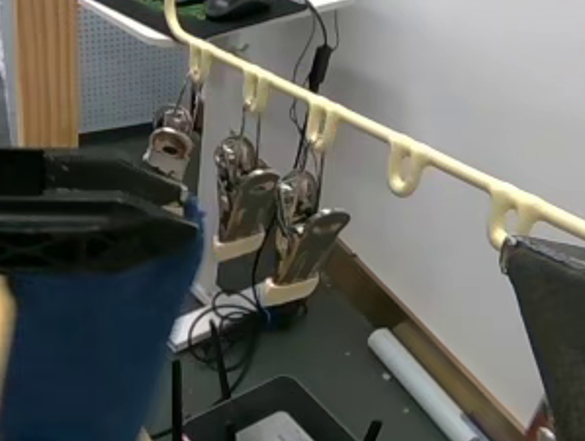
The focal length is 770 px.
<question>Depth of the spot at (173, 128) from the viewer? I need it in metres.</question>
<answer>~0.26 meters.</answer>
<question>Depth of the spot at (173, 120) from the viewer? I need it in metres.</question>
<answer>~0.27 meters.</answer>
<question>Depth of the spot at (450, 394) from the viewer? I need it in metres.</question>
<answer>~1.41 meters.</answer>
